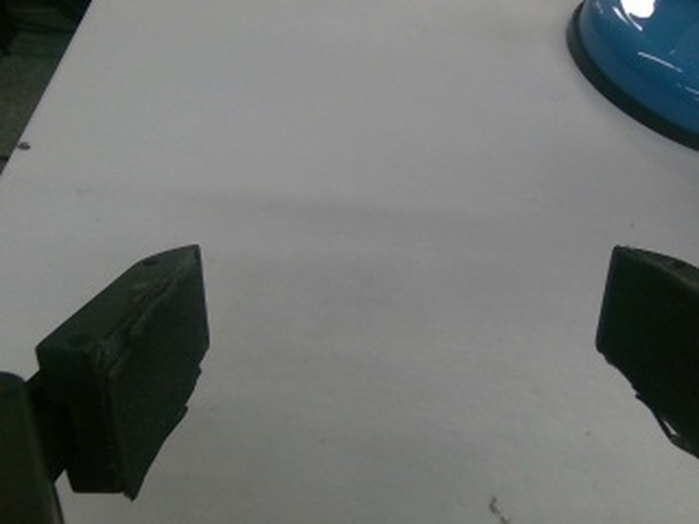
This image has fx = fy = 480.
i need the depth for the spot at (370,461)
(in centimetres) Just the number.
Answer:
12.3
Taking depth into account, what's the distance between the spot at (370,461) and the spot at (254,407), in centimetres? Just the number.
Answer:
3.4
please estimate depth for the spot at (38,324)
(in centimetres) Just the number.
Answer:
13.2
Camera distance of the spot at (376,315), in centimetres? Just the number.
Answer:
14.8
Estimate how far from the lens the spot at (617,199) is. (in centimetres) Just the number.
Answer:
19.1
The spot at (121,263) is how far from the camera, in centimetres? Just the number.
Answer:
14.7
How far does the spot at (38,324) sit from the spot at (376,315), in centimetres? Just the number.
Answer:
9.7
